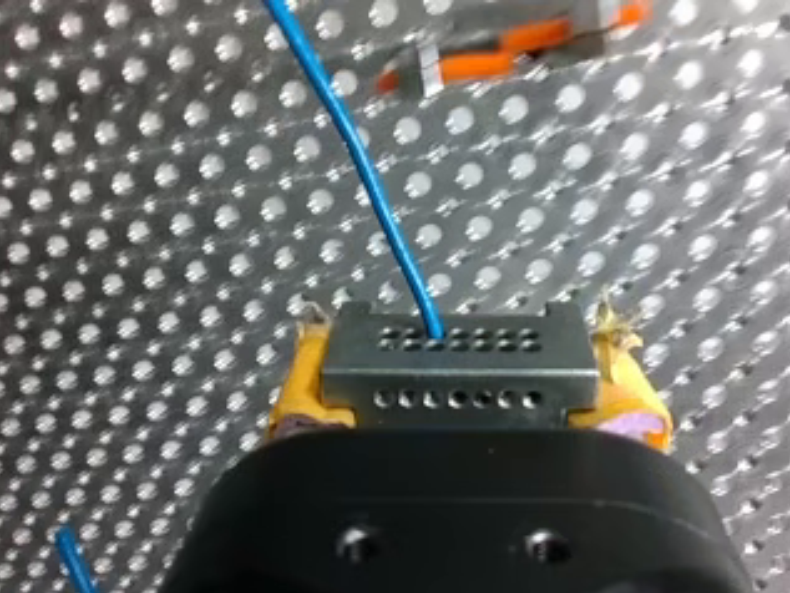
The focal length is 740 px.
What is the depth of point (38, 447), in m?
0.36
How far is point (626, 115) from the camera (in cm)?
26.1
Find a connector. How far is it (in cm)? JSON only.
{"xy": [462, 379], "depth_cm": 11.6}
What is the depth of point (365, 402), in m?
0.12
